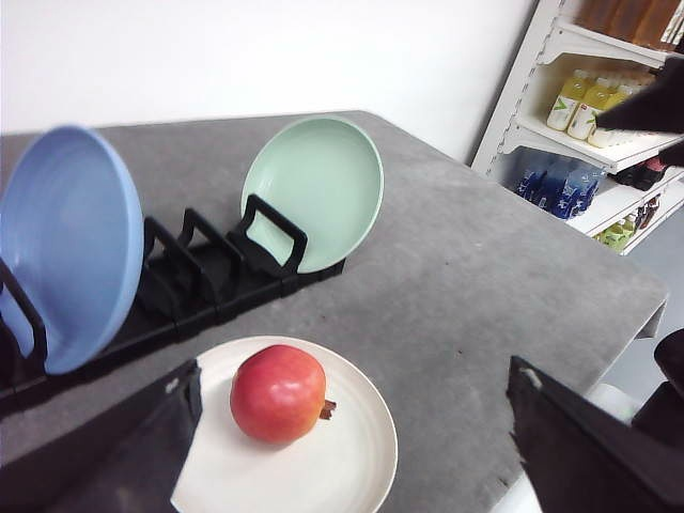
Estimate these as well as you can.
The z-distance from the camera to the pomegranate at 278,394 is 38.0 cm.
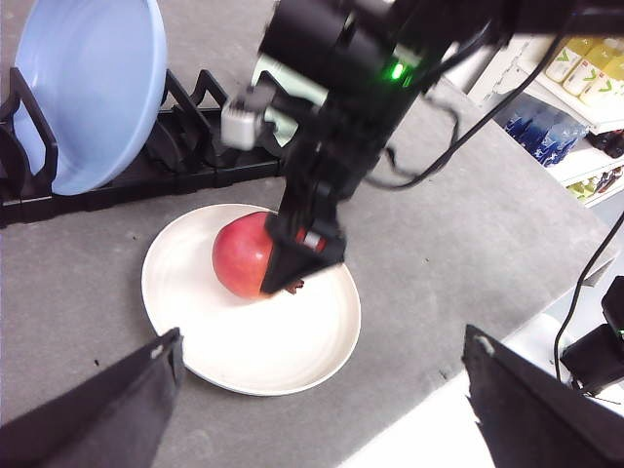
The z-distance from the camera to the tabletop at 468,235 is 65.6 cm.
